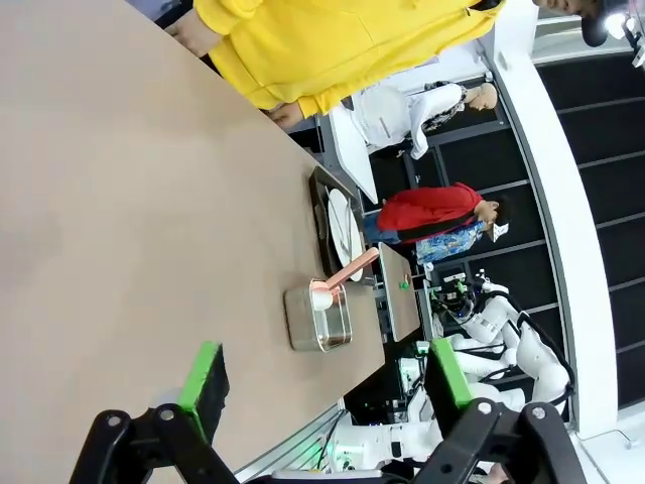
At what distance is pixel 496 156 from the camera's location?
439.6 cm

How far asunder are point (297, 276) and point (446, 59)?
5.145 m

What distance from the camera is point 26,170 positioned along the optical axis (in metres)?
0.226

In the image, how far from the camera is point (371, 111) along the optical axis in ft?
5.761

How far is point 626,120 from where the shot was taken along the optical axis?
3605 millimetres

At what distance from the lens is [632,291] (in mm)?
3448

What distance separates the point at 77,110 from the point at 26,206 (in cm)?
11.5

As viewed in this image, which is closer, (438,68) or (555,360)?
(555,360)

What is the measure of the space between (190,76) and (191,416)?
51.3 centimetres

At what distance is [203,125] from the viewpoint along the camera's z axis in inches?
19.32

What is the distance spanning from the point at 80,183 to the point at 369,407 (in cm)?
210.4

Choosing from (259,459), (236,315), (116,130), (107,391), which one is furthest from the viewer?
(259,459)

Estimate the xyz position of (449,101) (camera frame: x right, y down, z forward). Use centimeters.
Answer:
(77.8, -88.6, 201.0)

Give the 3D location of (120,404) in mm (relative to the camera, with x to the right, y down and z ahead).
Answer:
(-177, 138, 269)

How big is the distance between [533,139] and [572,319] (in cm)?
228.0

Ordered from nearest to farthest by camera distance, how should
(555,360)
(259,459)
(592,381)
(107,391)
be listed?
(107,391)
(259,459)
(555,360)
(592,381)

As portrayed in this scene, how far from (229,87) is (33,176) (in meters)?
0.423

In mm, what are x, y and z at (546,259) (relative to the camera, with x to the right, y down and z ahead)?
(2854, 152, 4047)

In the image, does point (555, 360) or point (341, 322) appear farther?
point (555, 360)

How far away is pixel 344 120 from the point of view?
5.000 ft

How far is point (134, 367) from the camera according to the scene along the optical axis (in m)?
0.297

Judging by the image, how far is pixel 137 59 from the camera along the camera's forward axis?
372 millimetres

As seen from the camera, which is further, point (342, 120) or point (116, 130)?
point (342, 120)
